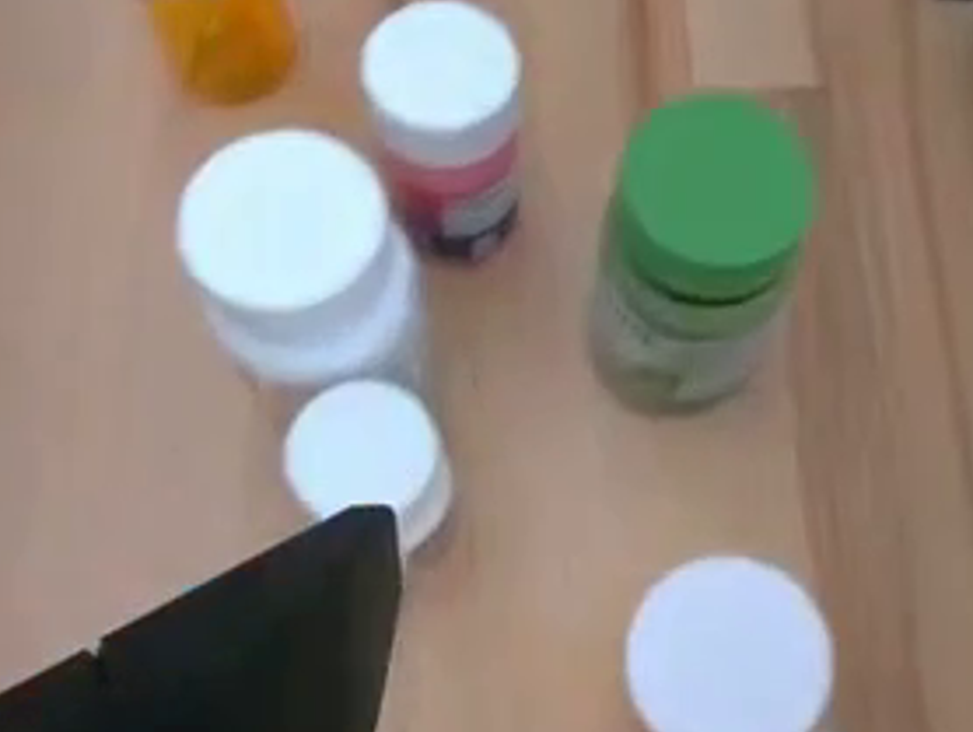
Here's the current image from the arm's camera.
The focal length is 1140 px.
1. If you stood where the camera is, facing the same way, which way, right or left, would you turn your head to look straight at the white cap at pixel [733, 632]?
Right
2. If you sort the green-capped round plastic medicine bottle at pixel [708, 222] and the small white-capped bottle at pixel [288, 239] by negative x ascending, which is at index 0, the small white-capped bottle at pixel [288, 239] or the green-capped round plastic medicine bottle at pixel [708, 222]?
The green-capped round plastic medicine bottle
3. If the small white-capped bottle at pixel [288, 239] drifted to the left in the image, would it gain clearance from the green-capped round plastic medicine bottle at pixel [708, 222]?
Yes
